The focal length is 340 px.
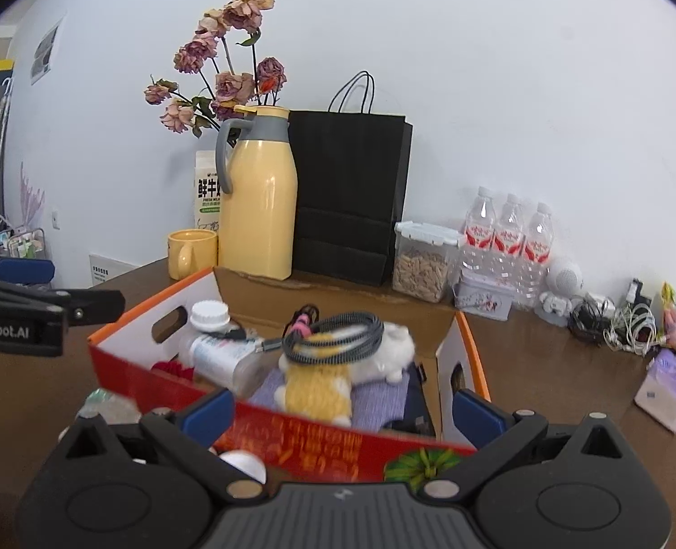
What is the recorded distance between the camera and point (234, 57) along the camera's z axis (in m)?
0.733

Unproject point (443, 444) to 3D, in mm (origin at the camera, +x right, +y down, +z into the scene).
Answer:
(64, 101, 176)

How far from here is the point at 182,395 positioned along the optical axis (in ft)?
0.680

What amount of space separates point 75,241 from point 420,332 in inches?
60.40

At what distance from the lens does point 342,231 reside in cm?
64.4

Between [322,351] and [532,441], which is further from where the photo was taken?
[322,351]

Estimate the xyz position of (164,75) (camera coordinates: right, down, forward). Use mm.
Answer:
(-539, -646, 817)

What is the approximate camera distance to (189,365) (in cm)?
29.3

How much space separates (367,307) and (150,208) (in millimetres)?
889

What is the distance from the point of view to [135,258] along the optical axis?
3.425ft

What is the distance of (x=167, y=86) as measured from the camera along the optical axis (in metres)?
0.619

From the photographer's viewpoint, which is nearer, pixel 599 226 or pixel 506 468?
pixel 506 468

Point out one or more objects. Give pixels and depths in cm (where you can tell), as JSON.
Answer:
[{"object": "coiled braided cable", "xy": [335, 336]}, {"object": "yellow-and-white plush toy", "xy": [339, 370], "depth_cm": 26.3}]

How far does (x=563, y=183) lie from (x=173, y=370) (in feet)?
2.423

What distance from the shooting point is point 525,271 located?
592 mm

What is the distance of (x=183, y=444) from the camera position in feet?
0.217

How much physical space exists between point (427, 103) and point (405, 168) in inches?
6.61

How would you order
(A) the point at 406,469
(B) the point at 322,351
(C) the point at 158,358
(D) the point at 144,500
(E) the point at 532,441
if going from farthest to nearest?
(C) the point at 158,358, (B) the point at 322,351, (A) the point at 406,469, (E) the point at 532,441, (D) the point at 144,500
